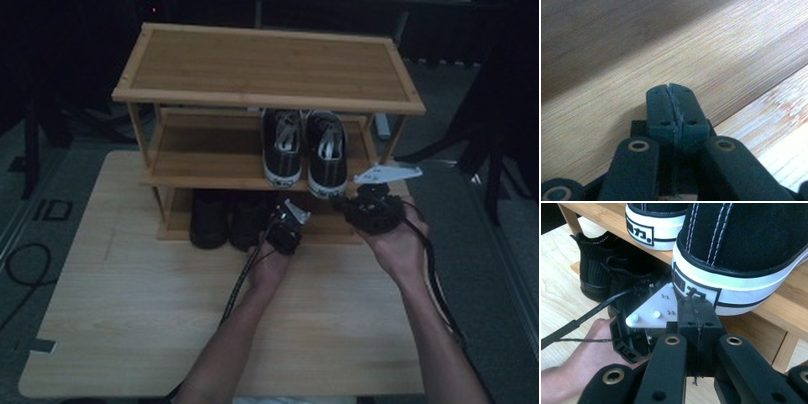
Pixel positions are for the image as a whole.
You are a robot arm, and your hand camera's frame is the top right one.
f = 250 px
Where along the depth axis is the bottom shelf seen at 630,36, counting from the camera?
Answer: 14.5cm.
Where along the depth axis is the surface at 650,132, counting from the camera?
Answer: 7.6cm.
Where along the depth axis is the surface at 799,26, counting from the camera?
Answer: 14.5cm.
